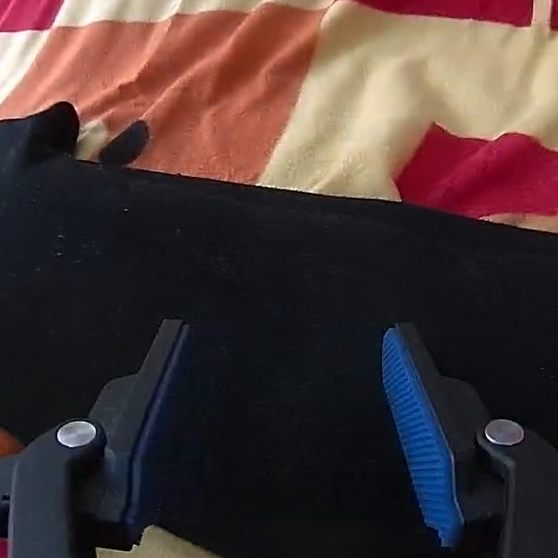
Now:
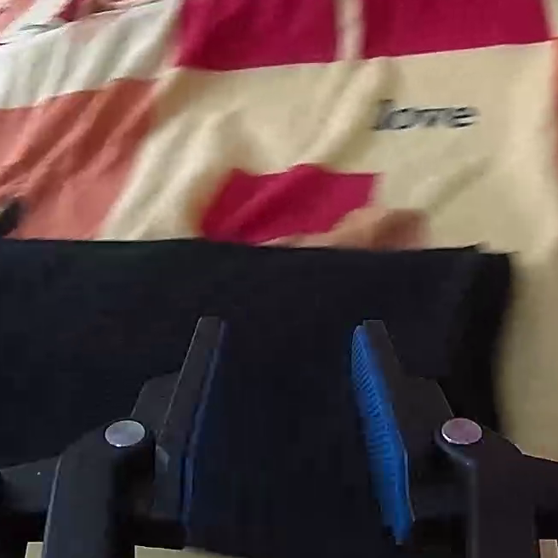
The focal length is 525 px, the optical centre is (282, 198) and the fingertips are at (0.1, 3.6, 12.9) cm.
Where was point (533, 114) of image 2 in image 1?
out of view
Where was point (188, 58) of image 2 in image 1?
out of view
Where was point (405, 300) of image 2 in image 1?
out of view
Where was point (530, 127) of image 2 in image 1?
out of view
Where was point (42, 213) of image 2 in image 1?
[172, 143]
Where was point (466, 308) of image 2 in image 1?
out of view
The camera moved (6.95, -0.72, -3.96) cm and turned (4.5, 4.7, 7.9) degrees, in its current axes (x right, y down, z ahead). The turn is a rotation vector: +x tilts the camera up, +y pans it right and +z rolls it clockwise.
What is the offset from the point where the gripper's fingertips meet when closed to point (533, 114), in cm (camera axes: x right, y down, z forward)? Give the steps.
Same point in image 1: out of view, so can't triangulate
Depth ≈ 23.2 cm
Right of the camera ≈ 12.2 cm
Down from the camera ≈ -4.1 cm
Offset = (right, down, depth) - fingertips = (12.2, -4.1, 23.2) - (0.1, 3.6, 12.9) = (12.1, -7.7, 10.3) cm
Between the fingers? no
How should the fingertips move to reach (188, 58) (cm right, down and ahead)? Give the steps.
Same point in image 1: out of view, so can't triangulate
Depth ≈ 34.4 cm
Right of the camera ≈ -6.4 cm
Down from the camera ≈ -9.5 cm
Offset = (right, down, depth) - fingertips = (-6.4, -9.5, 34.4) - (0.1, 3.6, 12.9) = (-6.5, -13.1, 21.5) cm
Between the fingers? no
